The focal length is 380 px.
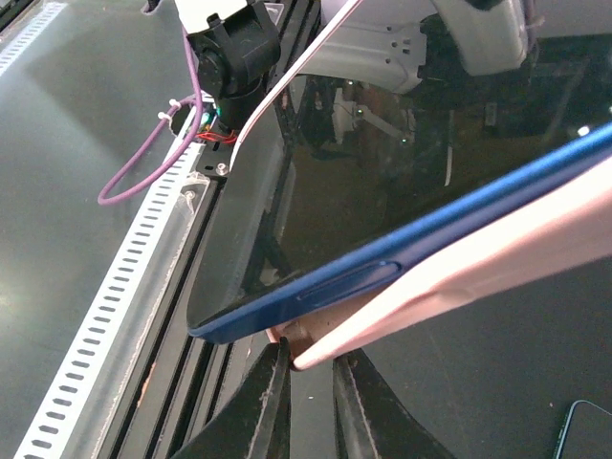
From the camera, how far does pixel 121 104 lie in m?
0.537

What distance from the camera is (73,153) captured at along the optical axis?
0.493 m

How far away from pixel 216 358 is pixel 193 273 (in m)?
0.092

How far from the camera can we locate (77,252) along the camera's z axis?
0.414 meters

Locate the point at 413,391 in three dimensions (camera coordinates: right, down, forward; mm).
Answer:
(97, 140, 323)

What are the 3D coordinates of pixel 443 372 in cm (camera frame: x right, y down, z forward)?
(12.5, 12.6, 33.0)

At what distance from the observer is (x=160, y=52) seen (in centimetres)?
59.9

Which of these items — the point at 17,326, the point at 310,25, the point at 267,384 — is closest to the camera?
the point at 267,384

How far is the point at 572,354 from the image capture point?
13.04 inches

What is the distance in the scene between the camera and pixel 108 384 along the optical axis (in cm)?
34.0

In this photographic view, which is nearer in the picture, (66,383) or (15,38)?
(66,383)

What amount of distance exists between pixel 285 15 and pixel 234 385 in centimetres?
58.8

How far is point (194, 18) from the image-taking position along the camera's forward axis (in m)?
0.354

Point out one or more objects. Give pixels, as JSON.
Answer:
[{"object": "case", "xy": [479, 268]}, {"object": "phone", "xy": [345, 284]}]

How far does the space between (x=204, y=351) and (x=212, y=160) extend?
0.747 feet

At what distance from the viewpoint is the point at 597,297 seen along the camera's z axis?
1.168ft

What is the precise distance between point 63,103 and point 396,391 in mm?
588

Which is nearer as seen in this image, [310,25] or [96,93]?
[96,93]
